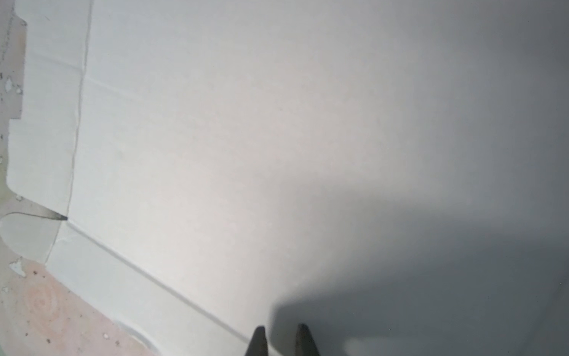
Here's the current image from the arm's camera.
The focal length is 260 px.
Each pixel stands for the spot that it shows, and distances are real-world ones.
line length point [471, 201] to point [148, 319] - 139 mm
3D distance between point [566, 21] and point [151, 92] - 135 mm
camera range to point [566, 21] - 69 mm
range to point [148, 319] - 119 mm
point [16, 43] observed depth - 143 mm
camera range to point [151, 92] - 111 mm
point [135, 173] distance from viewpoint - 116 mm
